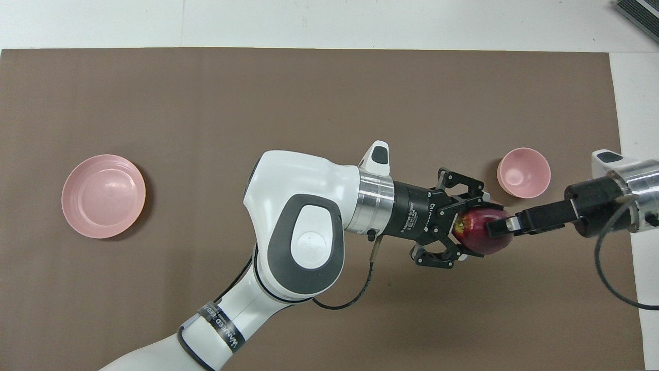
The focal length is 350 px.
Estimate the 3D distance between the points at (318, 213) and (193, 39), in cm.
75.8
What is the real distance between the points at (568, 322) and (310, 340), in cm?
61.9
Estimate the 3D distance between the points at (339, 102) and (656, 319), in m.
0.93
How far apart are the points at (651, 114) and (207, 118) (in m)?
1.15
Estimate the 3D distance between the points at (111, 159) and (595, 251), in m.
1.20
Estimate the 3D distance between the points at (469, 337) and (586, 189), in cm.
50.7
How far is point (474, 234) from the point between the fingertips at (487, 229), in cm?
4.5
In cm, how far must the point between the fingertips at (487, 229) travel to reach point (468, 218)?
4.8
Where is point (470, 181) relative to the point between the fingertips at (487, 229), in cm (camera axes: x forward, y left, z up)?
-4.0, 4.1, 7.1
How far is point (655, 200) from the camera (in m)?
0.43
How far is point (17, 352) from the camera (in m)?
0.82
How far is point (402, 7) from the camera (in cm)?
96.1
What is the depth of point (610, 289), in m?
0.85
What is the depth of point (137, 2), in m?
0.95
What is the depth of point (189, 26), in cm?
93.8
